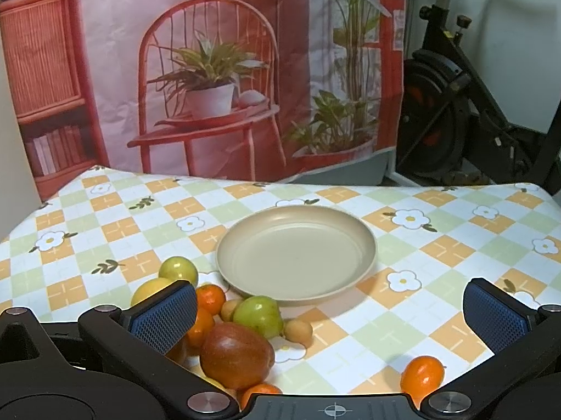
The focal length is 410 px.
I'd like to know the width of the beige plate seen at (289, 254). Reply in plain English.
Answer:
Somewhere near 7.6 inches.
which one is more distant the green fruit seen at (259, 314) or the exercise bike seen at (457, 138)
Reply in plain English.
Answer:
The exercise bike is further.
Compute the depth of the beige plate seen at (289, 254) in camera coordinates. Reply in plain English.
Answer:
20.0 inches.
